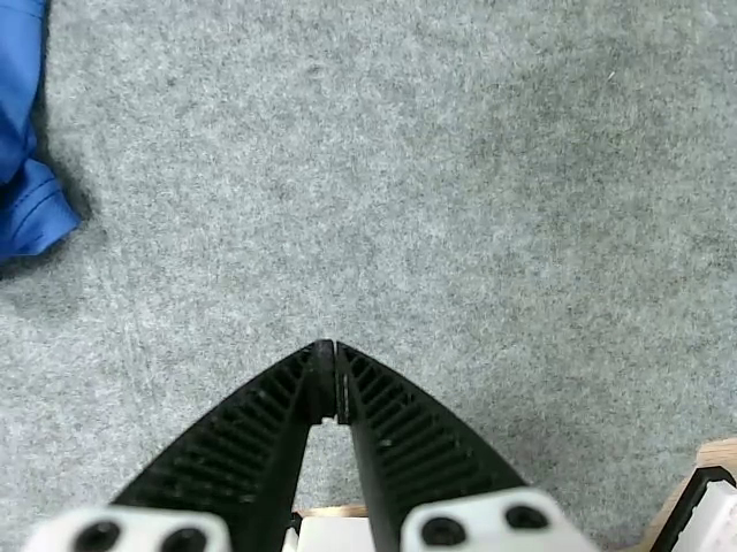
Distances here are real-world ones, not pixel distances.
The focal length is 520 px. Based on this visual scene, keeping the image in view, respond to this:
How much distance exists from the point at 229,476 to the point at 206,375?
20.8 cm

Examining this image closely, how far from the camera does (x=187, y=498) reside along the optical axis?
81 millimetres

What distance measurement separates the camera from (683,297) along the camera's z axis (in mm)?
264

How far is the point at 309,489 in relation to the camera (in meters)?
0.290

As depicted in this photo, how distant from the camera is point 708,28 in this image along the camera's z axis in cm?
24.9

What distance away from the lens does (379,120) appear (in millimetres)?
257

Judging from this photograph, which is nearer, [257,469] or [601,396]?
[257,469]

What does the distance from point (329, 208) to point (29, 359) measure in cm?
18.5

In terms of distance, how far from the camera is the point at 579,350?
0.266m

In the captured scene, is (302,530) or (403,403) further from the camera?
(302,530)

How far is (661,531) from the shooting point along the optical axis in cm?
27.8

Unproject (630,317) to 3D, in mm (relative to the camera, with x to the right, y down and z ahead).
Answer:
(140, 24, 265)

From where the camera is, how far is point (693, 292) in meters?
0.264

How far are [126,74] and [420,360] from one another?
205 mm

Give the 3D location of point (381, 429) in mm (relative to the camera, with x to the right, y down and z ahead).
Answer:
(5, 30, 98)

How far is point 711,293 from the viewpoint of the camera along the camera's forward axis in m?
0.264

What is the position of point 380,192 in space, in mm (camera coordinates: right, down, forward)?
(14, -39, 261)

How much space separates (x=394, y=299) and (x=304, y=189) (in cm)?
7.2

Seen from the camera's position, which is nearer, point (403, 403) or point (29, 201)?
point (403, 403)

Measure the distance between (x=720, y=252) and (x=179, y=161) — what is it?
27.4 cm

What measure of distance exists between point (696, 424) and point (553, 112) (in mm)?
176
